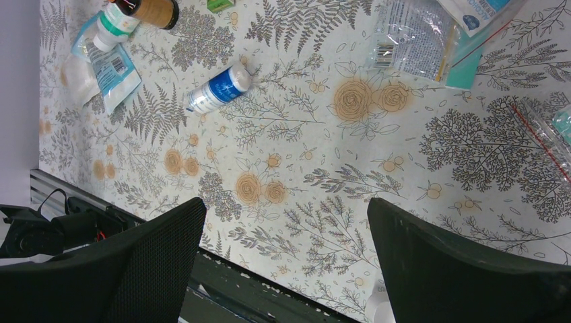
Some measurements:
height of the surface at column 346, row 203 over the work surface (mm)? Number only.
0
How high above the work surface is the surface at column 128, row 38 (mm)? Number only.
0
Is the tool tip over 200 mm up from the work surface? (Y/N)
N.
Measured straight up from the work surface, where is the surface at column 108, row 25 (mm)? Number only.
33
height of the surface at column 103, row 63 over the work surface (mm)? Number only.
26
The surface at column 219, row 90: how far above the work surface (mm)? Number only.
31
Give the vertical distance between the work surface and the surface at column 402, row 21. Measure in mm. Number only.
19
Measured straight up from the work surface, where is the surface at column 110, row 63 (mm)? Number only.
20
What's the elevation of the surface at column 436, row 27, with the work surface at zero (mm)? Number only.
16
